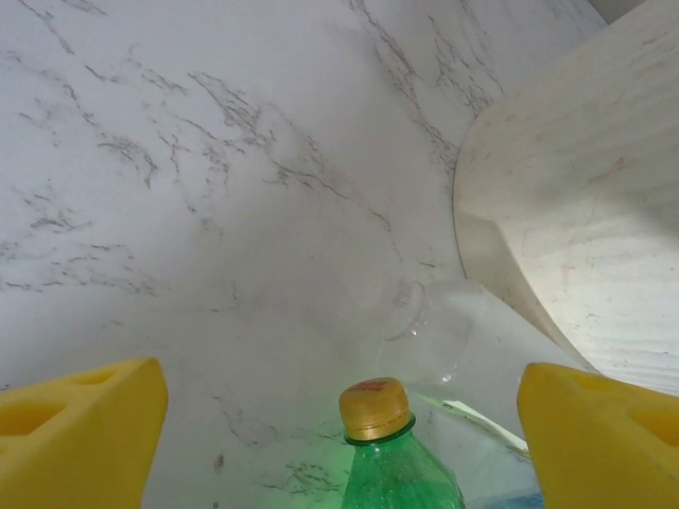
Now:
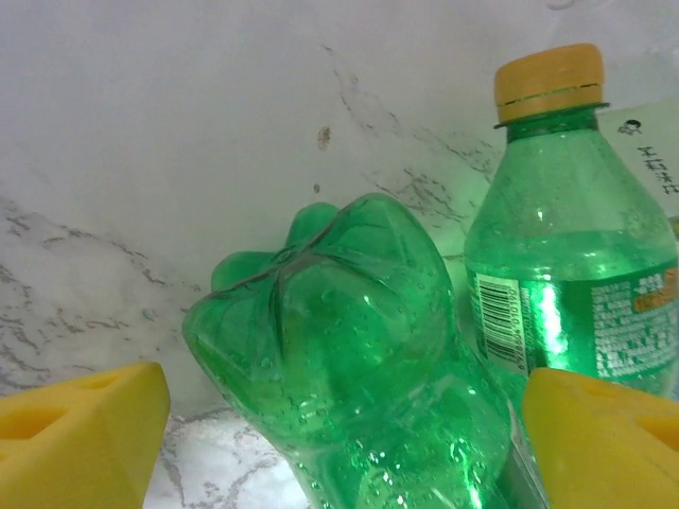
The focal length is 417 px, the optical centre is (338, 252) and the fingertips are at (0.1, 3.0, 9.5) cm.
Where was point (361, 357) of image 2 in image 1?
out of view
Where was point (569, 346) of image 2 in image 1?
out of view
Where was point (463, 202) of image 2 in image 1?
[338, 472]
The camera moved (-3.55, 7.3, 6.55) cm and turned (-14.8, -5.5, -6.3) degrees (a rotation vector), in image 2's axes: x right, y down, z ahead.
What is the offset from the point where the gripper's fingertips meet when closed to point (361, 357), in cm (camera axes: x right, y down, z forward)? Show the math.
In image 1: out of view, so can't triangulate
Estimated depth ~ 9.2 cm
Right of the camera = (x - centre x) * depth / focal length = (361 - 338) * 9.2 / 417 = 0.5 cm
Down from the camera = (y - centre y) * depth / focal length = (357 - 252) * 9.2 / 417 = 2.3 cm
From the fingertips = (right, down, depth) - fingertips = (0.5, 2.3, 9.2) - (0.1, 3.0, 9.5) = (0.4, -0.7, -0.3) cm
Between the fingers? yes
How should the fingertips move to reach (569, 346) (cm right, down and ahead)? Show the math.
In image 1: out of view, so can't triangulate
Estimated depth ~ 11.6 cm
Right of the camera = (x - centre x) * depth / focal length = (569 - 338) * 11.6 / 417 = 6.4 cm
Down from the camera = (y - centre y) * depth / focal length = (346 - 252) * 11.6 / 417 = 2.6 cm
From the fingertips = (right, down, depth) - fingertips = (6.4, 2.6, 11.6) - (0.1, 3.0, 9.5) = (6.3, -0.4, 2.1) cm
Between the fingers? no
